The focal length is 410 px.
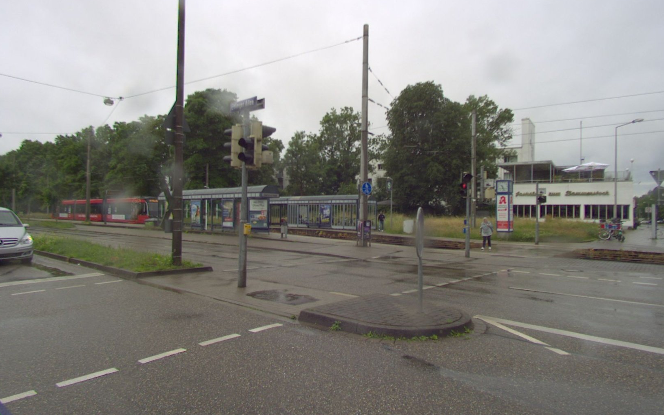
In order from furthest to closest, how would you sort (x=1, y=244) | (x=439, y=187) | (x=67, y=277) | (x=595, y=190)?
1. (x=439, y=187)
2. (x=595, y=190)
3. (x=1, y=244)
4. (x=67, y=277)

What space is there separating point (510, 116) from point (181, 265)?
61373 mm

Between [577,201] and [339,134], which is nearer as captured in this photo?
[577,201]

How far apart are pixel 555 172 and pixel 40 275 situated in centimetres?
6054

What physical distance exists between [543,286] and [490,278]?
31.0m

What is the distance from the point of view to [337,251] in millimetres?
18044

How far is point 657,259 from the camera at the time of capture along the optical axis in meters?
17.6

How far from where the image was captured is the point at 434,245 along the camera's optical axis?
23.8 metres

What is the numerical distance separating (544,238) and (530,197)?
82.8 feet

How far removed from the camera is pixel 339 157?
74.6 m

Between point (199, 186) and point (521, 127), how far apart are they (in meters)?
54.6

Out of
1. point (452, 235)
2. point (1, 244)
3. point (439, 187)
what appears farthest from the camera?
point (439, 187)

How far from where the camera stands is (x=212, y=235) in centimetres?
2745

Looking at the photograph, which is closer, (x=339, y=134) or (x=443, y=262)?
(x=443, y=262)

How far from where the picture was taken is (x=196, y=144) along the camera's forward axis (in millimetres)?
54530

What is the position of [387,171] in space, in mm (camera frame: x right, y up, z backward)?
(7381, 4629, -54813)

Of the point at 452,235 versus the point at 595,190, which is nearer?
the point at 452,235

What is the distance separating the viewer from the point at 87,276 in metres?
9.13

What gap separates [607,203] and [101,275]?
49101 mm

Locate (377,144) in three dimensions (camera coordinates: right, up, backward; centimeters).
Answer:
(839, 1150, -7672)

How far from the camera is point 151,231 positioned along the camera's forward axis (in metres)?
33.1

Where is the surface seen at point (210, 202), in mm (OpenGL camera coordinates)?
(-8596, 339, -28461)

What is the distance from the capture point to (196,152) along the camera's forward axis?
2158 inches
